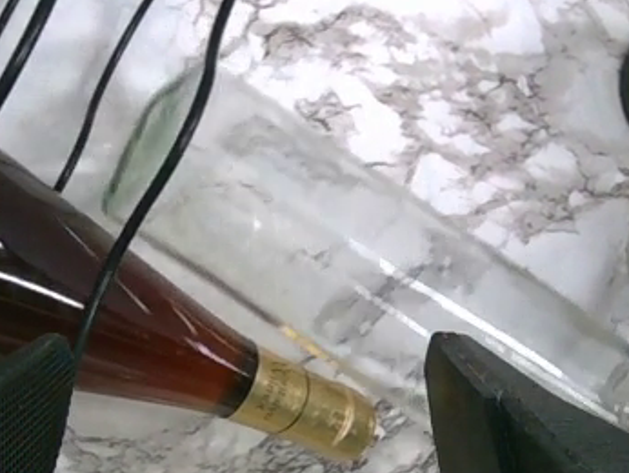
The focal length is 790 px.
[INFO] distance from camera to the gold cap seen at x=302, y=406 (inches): 11.3
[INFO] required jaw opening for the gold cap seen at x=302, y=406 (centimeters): 2.5
